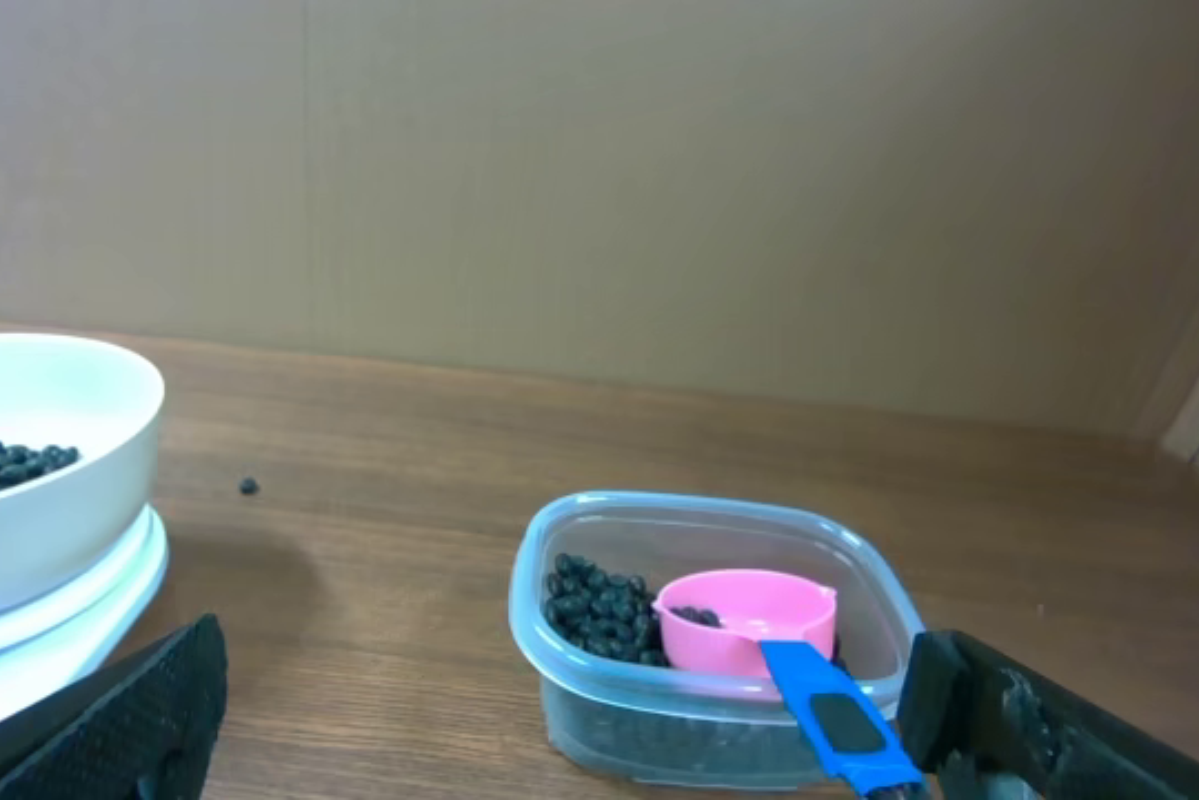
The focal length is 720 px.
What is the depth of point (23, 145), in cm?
56.5
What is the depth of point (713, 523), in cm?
34.1
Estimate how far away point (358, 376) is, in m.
0.597
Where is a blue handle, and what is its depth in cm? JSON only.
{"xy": [862, 756], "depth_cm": 19.5}
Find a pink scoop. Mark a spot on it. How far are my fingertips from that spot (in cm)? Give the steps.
Where the fingertips would meet: pixel (574, 663), depth ≈ 9.5 cm
Pink scoop: pixel (773, 607), depth ≈ 32.8 cm
Ahead = object depth − fingertip depth = 32.8 − 9.5 = 23.3 cm
Right of the fingertips ≈ 9.0 cm
Down from the fingertips ≈ 6.1 cm
Straight-line distance = √(ahead² + right² + down²) = √(23.3² + 9.0² + 6.1²) = 25.7 cm
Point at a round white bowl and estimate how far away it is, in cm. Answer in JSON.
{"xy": [34, 390], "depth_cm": 36.3}
